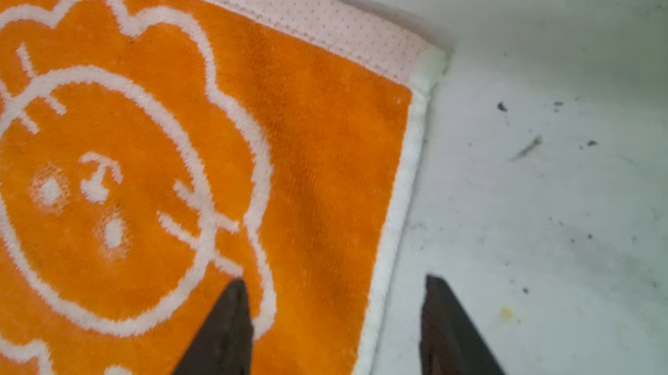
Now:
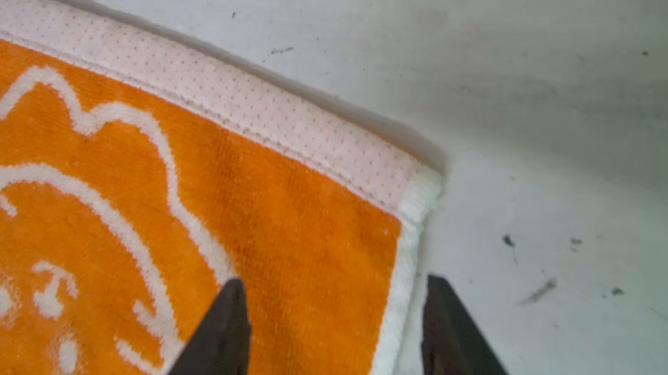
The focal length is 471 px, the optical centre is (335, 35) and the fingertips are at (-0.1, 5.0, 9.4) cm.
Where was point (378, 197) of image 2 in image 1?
[392, 72]
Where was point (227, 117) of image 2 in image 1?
[260, 13]
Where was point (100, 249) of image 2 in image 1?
[144, 137]
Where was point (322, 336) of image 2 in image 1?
[342, 198]
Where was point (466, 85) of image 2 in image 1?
out of view
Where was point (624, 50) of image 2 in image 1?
out of view
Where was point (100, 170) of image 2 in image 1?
[144, 67]
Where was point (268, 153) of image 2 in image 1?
[296, 42]
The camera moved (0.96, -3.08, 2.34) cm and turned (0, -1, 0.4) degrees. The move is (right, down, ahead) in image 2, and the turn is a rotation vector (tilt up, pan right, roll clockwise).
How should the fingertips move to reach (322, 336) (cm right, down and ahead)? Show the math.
In image 1: (342, 198)
Lens distortion: small
With the camera's turn undone = (342, 198) rotated by (0, 1, -0.4) degrees = (351, 198)
Shift in y = 198 - 336 = -138 px
Pixels from centre = 198 - 35 = 163 px
Depth = (focal length * move down - pixels from centre * move ahead) / shift = (471 * (-3.08) - 163 * 2.34) / (-138) = (-1450.68 - 381.42) / (-138) = -1832.1 / (-138) = 13.3 cm
Right of the camera ≈ -0.4 cm
Down from the camera ≈ 7.9 cm
From the fingertips = (right, down, depth) - fingertips = (-0.4, 7.9, 13.3) - (-0.1, 5.0, 9.4) = (-0.3, 2.9, 3.9) cm
Is that point where the fingertips would close? no
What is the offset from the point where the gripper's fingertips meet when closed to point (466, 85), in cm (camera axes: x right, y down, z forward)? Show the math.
In image 1: out of view, so can't triangulate
Depth ≈ 13.0 cm
Right of the camera = (x - centre x) * depth / focal length = (466 - 335) * 13.0 / 471 = 3.6 cm
Down from the camera = (y - centre y) * depth / focal length = (85 - 35) * 13.0 / 471 = 1.4 cm
From the fingertips = (right, down, depth) - fingertips = (3.6, 1.4, 13.0) - (-0.1, 5.0, 9.4) = (3.7, -3.6, 3.6) cm
Is that point where the fingertips would close? no
